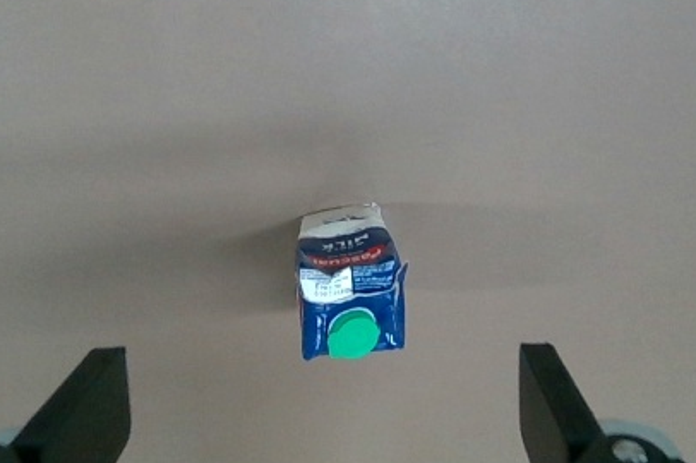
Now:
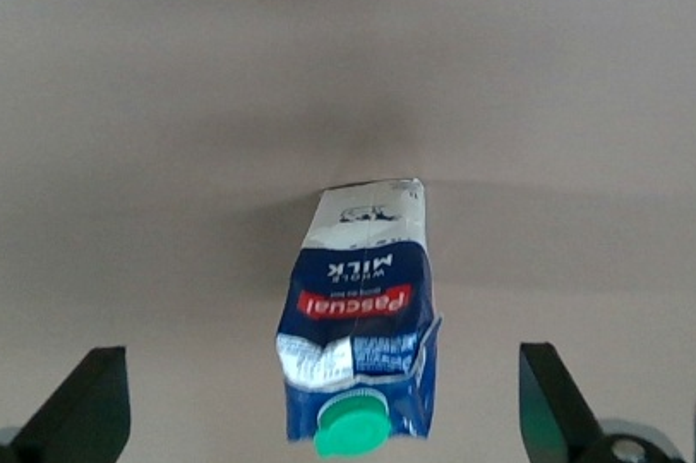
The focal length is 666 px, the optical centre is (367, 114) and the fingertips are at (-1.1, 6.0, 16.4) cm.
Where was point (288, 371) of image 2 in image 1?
[308, 293]
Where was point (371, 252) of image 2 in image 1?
[351, 235]
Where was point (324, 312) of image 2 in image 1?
[326, 264]
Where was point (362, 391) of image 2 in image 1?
[358, 308]
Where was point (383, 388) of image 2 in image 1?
[372, 303]
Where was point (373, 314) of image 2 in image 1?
[361, 261]
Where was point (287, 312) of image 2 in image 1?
[300, 262]
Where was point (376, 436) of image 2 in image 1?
[368, 339]
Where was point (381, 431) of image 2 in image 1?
[372, 334]
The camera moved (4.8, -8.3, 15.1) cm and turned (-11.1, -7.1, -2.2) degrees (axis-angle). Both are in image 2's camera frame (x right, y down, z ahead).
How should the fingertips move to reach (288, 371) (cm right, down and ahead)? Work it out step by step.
Match in image 1: (308, 293)
Lens distortion: small
Corrected for the turn = (308, 293) rotated by (11.1, 7.1, 2.2) degrees = (387, 159)
Disparity in y = 159 - 371 = -212 px
Pixels from centre = 159 - 114 = 45 px
Depth = (focal length × move down - pixels from centre × move ahead) / disparity = (666 × (-8.3) - 45 × 15.1) / (-212) = (-5527.8 - 679.5) / (-212) = -6207.3 / (-212) = 29.3 cm
Right of the camera = (x - centre x) × depth / focal length = (288 - 367) × 29.3 / 666 = -3.5 cm
Down from the camera = (y - centre y) × depth / focal length = (371 - 114) × 29.3 / 666 = 11.3 cm
Offset = (right, down, depth) - fingertips = (-3.5, 11.3, 29.3) - (-1.1, 6.0, 16.4) = (-2.4, 5.3, 12.9) cm
Between the fingers? no
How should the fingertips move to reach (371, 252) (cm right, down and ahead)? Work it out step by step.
Match in image 1: (351, 235)
Lens distortion: small
Corrected for the turn = (351, 235) rotated by (11.1, 7.1, 2.2) degrees = (431, 106)
Disparity in y = 106 - 252 = -146 px
Pixels from centre = 106 - 114 = -8 px
Depth = (focal length × move down - pixels from centre × move ahead) / disparity = (666 × (-8.3) - (-8) × 15.1) / (-146) = (-5527.8 - (-120.8)) / (-146) = -5407 / (-146) = 37.0 cm
Right of the camera = (x - centre x) × depth / focal length = (371 - 367) × 37.0 / 666 = 0.2 cm
Down from the camera = (y - centre y) × depth / focal length = (252 - 114) × 37.0 / 666 = 7.7 cm
Offset = (right, down, depth) - fingertips = (0.2, 7.7, 37.0) - (-1.1, 6.0, 16.4) = (1.3, 1.7, 20.6) cm
Between the fingers? no
